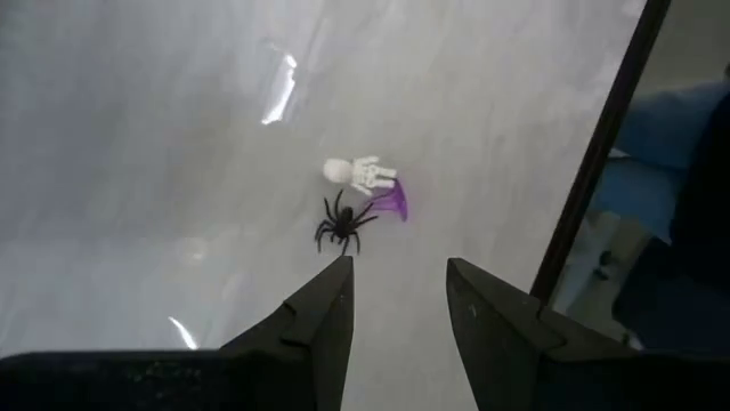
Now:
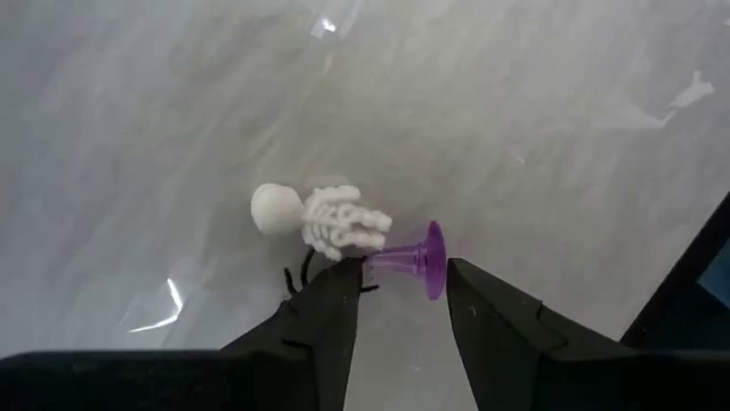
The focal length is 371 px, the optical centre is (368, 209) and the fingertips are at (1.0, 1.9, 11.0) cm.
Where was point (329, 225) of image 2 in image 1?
[365, 177]
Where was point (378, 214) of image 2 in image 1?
[389, 169]
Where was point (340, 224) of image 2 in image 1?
[370, 176]
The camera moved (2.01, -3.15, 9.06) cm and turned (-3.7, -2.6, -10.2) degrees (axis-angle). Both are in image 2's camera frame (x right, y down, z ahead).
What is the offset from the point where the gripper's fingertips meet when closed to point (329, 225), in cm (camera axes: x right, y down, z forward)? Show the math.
Match in image 1: (365, 177)
Lens distortion: small
With the camera's turn undone = (365, 177) rotated by (3.7, 2.6, 10.2) degrees = (390, 154)
Disparity in y = 154 - 225 = -71 px
Pixels from centre = 154 - 209 = -55 px
Depth = (focal length * move down - pixels from centre * move ahead) / disparity = (371 * (-3.15) - (-55) * 9.06) / (-71) = (-1168.65 - (-498.3)) / (-71) = -670.35 / (-71) = 9.4 cm
Right of the camera = (x - centre x) * depth / focal length = (329 - 368) * 9.4 / 371 = -1.0 cm
Down from the camera = (y - centre y) * depth / focal length = (225 - 209) * 9.4 / 371 = 0.4 cm
From the fingertips = (right, down, depth) - fingertips = (-1.0, 0.4, 9.4) - (1.0, 1.9, 11.0) = (-2.0, -1.5, -1.6) cm
Between the fingers? no
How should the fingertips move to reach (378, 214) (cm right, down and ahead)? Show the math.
Match in image 1: (389, 169)
Lens distortion: small
With the camera's turn undone = (389, 169) rotated by (3.7, 2.6, 10.2) degrees = (415, 150)
Disparity in y = 150 - 214 = -64 px
Pixels from centre = 150 - 209 = -59 px
Depth = (focal length * move down - pixels from centre * move ahead) / disparity = (371 * (-3.15) - (-59) * 9.06) / (-64) = (-1168.65 - (-534.54)) / (-64) = -634.11 / (-64) = 9.9 cm
Right of the camera = (x - centre x) * depth / focal length = (378 - 368) * 9.9 / 371 = 0.3 cm
Down from the camera = (y - centre y) * depth / focal length = (214 - 209) * 9.9 / 371 = 0.1 cm
From the fingertips = (right, down, depth) - fingertips = (0.3, 0.1, 9.9) - (1.0, 1.9, 11.0) = (-0.7, -1.8, -1.1) cm
Between the fingers? no
